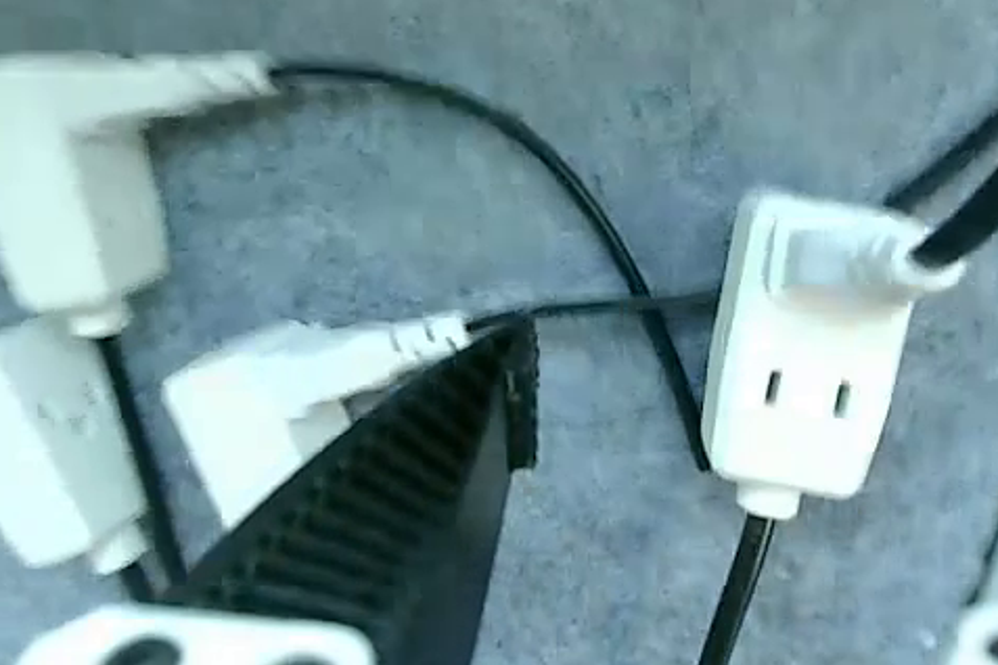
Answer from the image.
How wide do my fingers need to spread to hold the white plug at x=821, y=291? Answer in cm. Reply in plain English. I'd estimate 3.1 cm.
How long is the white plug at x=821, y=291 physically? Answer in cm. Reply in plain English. I'd say 5.6 cm.
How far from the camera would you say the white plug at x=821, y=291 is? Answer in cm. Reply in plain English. The white plug at x=821, y=291 sits about 15.1 cm away.
